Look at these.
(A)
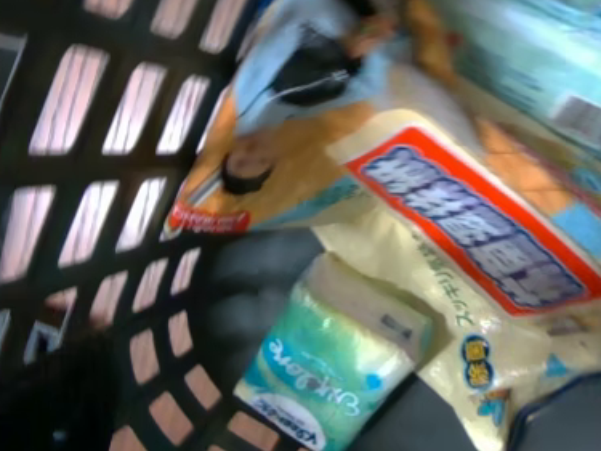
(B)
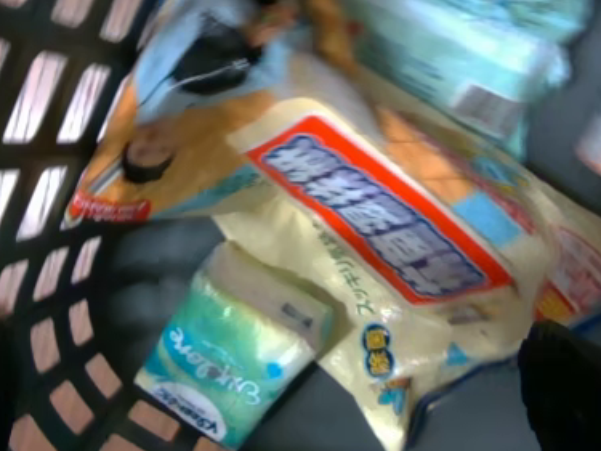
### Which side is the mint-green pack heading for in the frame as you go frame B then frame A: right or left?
Right.

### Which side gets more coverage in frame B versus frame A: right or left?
Right.

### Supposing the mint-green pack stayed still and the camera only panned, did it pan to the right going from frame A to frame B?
Yes.

